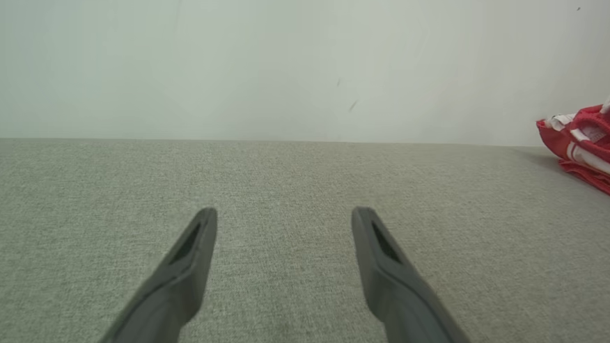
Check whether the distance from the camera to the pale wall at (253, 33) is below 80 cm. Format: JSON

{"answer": true}

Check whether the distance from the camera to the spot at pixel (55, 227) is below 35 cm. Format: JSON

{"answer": true}

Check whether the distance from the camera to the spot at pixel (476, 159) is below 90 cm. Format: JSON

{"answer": true}

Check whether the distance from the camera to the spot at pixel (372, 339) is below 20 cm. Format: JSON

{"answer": true}

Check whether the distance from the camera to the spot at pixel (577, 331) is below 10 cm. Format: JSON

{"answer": false}

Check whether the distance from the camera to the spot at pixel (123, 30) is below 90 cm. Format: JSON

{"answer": true}

